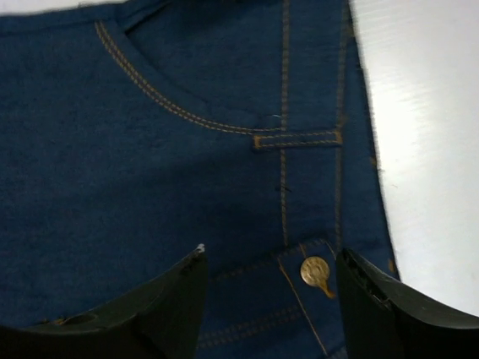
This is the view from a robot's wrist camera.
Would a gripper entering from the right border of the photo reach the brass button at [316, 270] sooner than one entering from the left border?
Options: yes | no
yes
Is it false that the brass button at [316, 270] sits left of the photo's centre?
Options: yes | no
yes
